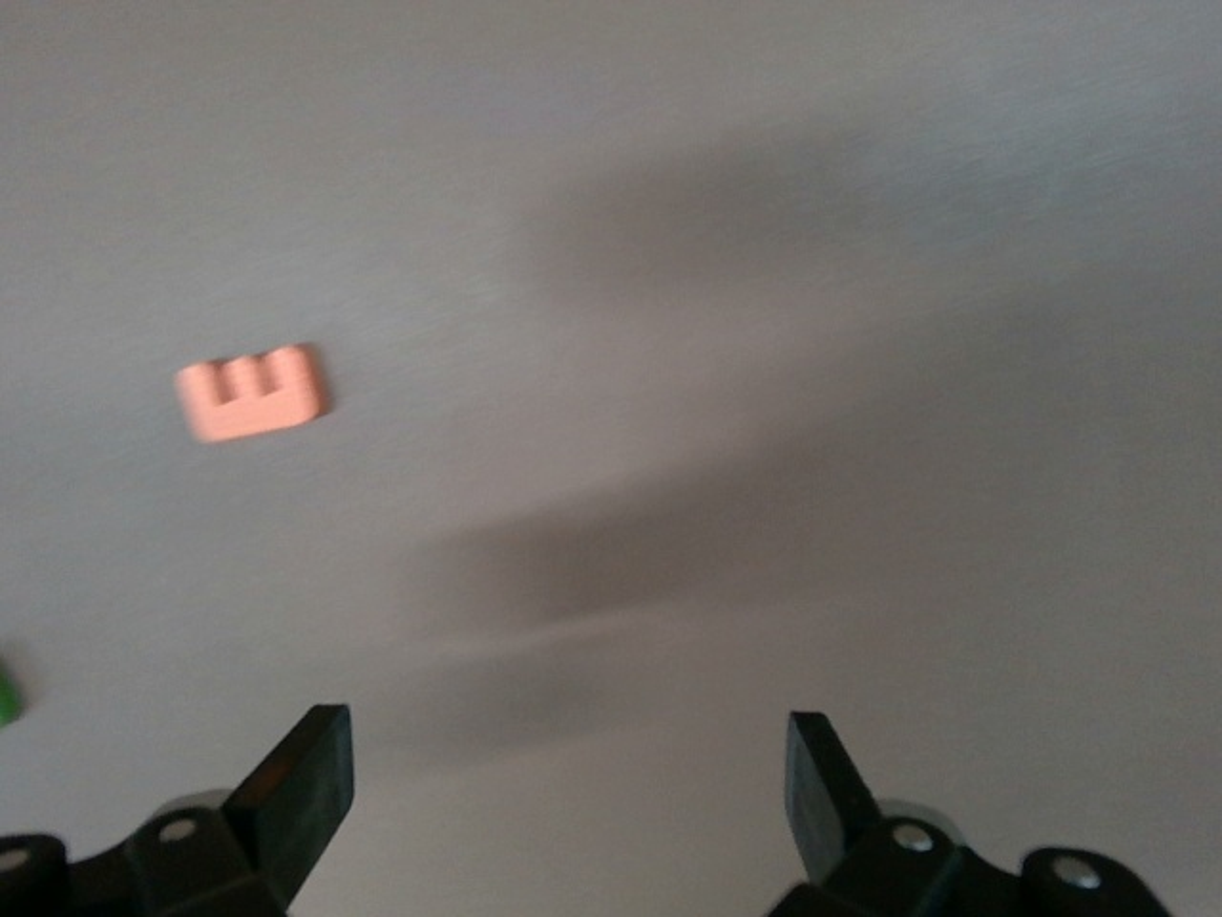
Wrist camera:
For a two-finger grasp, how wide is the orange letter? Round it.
2 centimeters
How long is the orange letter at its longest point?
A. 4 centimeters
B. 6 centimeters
A. 4 centimeters
